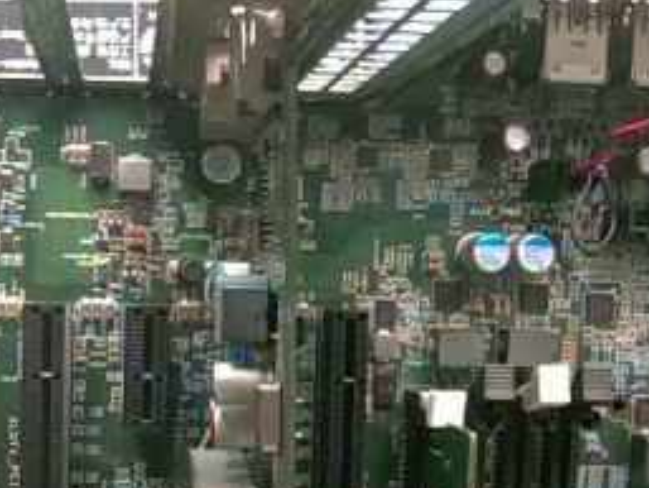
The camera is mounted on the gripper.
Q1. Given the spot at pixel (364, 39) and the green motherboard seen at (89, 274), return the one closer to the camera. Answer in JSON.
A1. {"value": "spot at pixel (364, 39)"}

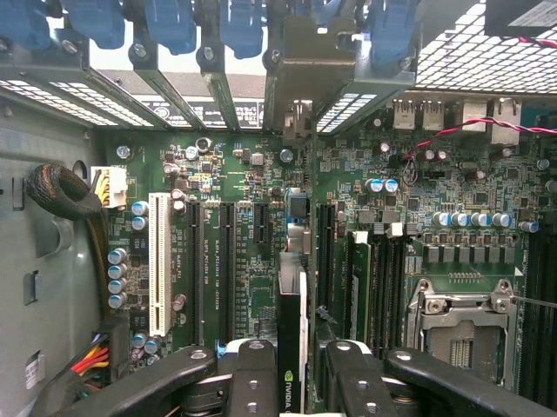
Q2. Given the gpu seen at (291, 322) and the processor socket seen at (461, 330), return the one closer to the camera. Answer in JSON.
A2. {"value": "gpu"}

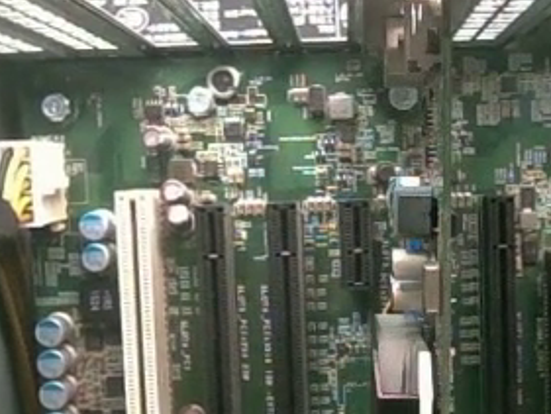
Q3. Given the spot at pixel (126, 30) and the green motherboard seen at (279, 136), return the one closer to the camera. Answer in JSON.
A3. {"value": "spot at pixel (126, 30)"}

